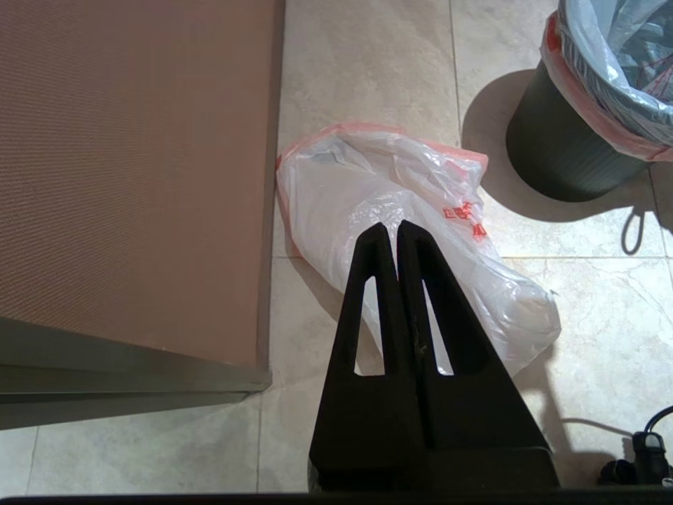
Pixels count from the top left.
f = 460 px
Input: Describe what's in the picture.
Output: A black gripper points at a white plastic bag with red trim on a tiled floor, with a brown panel-like surface on the left and a lined dark bin at the upper right.
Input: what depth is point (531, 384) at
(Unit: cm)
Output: Roughly 63.3 centimetres
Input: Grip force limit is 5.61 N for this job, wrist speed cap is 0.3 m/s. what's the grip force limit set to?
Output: The grip force limit is 5.61 N.
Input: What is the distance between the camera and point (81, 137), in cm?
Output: Roughly 24.9 centimetres
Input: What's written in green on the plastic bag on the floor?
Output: The printing is red, not green.
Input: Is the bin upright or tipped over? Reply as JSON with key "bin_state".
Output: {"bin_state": "upright"}
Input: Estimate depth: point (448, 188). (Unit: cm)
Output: Roughly 64.8 centimetres
